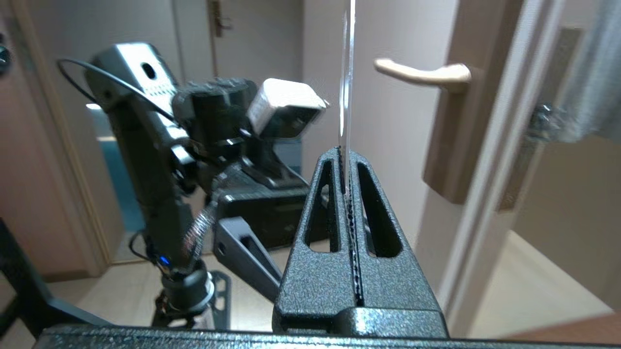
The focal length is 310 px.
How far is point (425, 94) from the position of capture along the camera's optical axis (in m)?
0.474

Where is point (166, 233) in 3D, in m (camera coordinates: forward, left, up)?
(0.487, 0.234, -0.086)

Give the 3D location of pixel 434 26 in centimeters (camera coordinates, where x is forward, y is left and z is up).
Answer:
(44.1, -17.2, 21.8)

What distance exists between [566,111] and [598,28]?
83 mm

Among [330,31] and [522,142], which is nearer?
[522,142]

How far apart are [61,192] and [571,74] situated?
1.646 m

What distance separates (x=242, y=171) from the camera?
263mm

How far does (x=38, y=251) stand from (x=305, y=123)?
1.730 meters

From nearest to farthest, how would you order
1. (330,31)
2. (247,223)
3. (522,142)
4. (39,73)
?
(247,223) → (522,142) → (330,31) → (39,73)

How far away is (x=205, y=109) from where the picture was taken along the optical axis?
0.897 ft

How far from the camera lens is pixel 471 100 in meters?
0.347

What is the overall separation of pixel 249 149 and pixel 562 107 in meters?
0.336

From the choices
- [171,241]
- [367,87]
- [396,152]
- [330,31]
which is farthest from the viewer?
[330,31]

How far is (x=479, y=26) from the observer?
33.2 centimetres

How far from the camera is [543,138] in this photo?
13.66 inches

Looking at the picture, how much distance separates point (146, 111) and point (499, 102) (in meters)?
0.399

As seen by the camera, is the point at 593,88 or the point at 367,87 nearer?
the point at 593,88

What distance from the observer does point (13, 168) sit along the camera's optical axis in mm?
1200

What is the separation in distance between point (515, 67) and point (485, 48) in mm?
36

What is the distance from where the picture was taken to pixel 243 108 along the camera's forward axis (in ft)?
0.936

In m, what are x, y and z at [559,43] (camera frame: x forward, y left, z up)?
(0.295, -0.234, 0.130)

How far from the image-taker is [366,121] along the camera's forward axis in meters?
0.706
